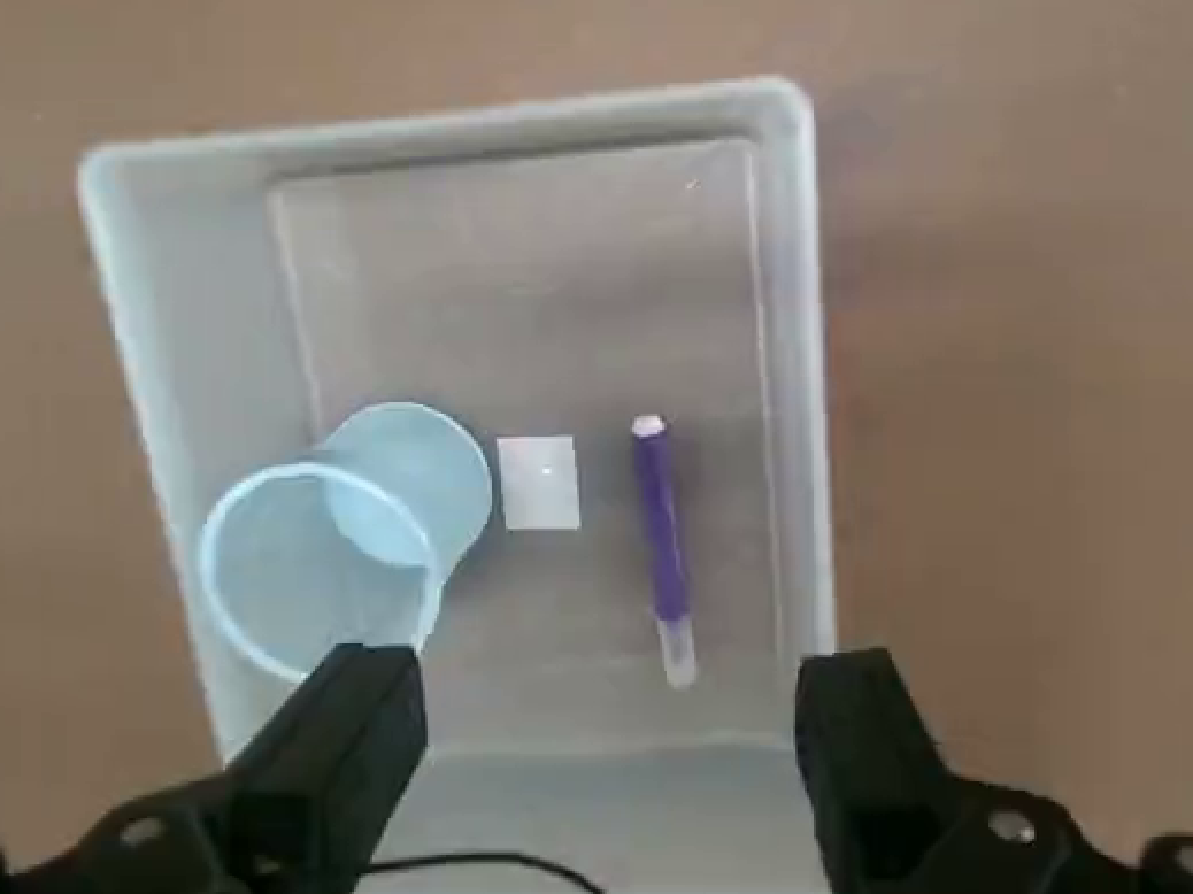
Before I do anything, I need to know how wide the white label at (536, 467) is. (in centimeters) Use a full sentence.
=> To fit around the white label at (536, 467), the fingers should spread 3.5 centimeters.
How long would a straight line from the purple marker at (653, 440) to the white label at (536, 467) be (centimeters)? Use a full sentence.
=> The direct distance between the purple marker at (653, 440) and the white label at (536, 467) works out to 5.8 centimeters.
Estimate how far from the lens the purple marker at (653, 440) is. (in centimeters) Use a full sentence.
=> The distance between the lens and the purple marker at (653, 440) is 40.5 centimeters.
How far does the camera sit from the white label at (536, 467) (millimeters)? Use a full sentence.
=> Relative to the camera, the white label at (536, 467) sits at a depth of 416 millimeters.
